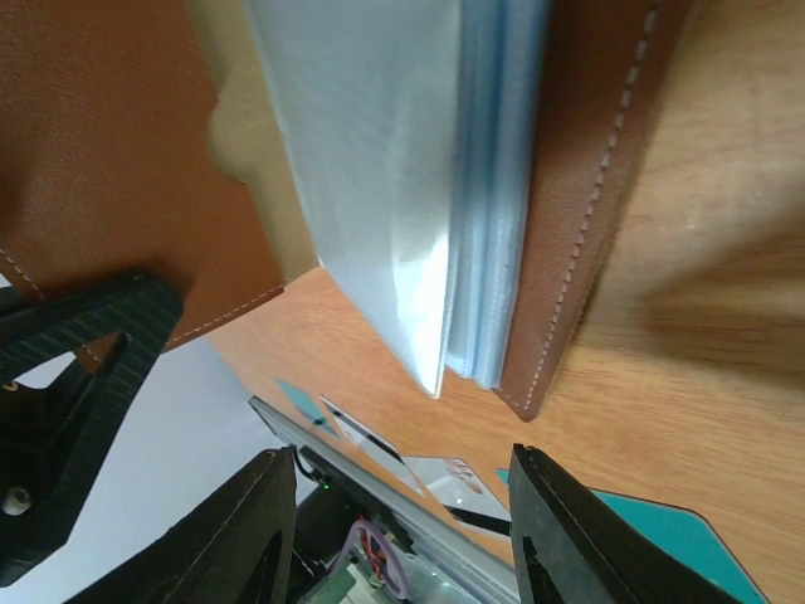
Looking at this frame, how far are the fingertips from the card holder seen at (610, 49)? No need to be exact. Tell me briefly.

8 centimetres from the fingertips.

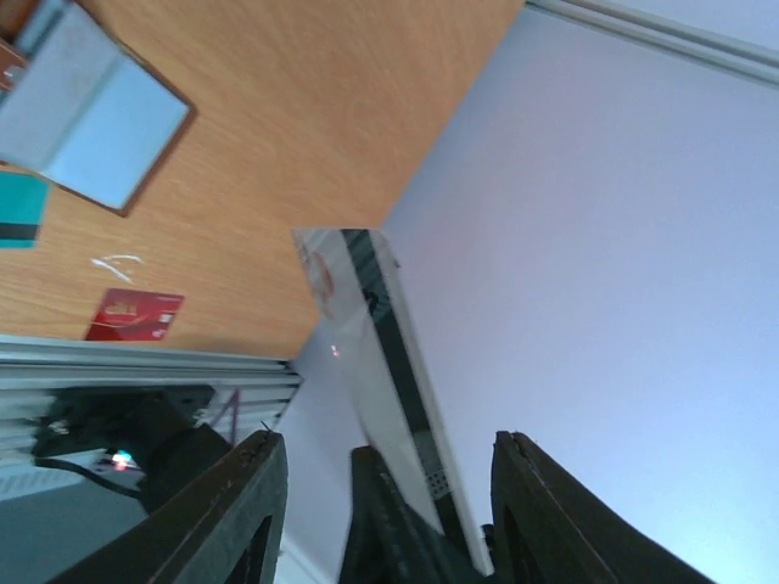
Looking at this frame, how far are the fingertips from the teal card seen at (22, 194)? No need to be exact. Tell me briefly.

34 centimetres from the fingertips.

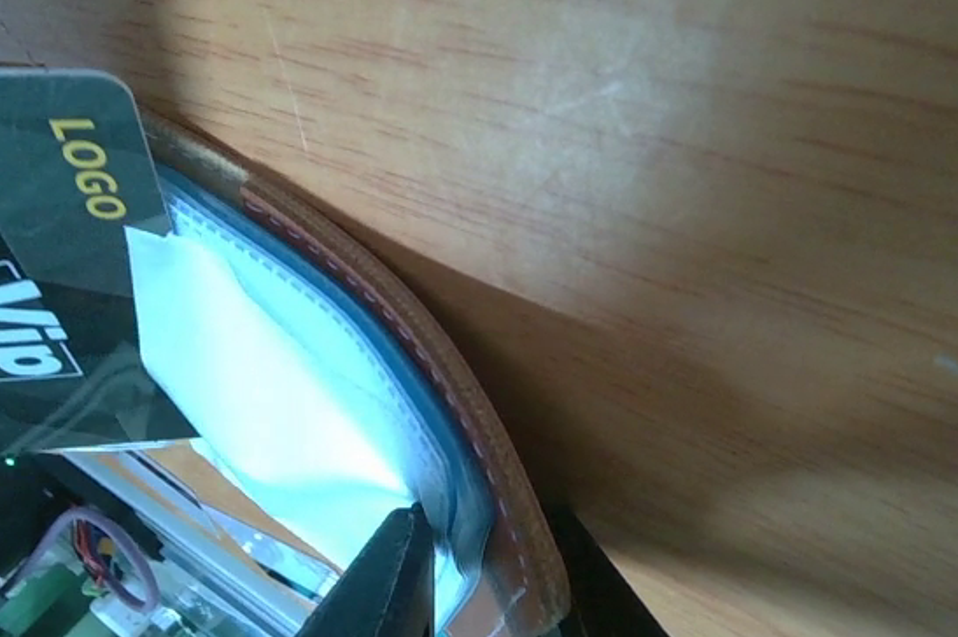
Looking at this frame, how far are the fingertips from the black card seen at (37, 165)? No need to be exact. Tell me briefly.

7 centimetres from the fingertips.

